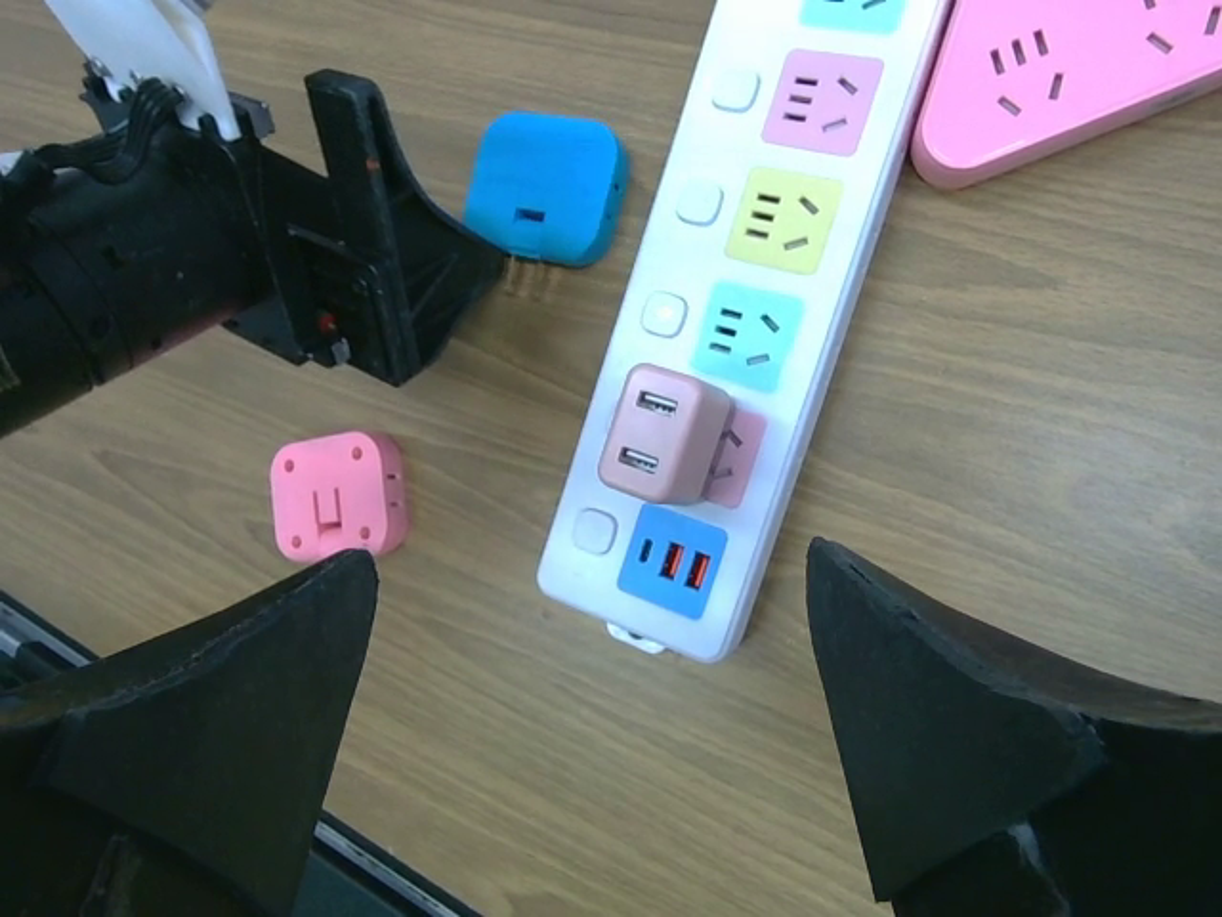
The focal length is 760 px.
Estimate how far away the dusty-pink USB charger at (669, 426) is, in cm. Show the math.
Real span: about 4.0 cm
Endpoints: (641, 501), (688, 377)
Span in the image = sqrt((688 - 641)^2 + (501 - 377)^2) = 133 px
Distance = focal length * real span / span in the image = 760 * 4.0 / 133 = 22.9 cm
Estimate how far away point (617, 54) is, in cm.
31.6
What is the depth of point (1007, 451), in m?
0.261
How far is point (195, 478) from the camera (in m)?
0.394
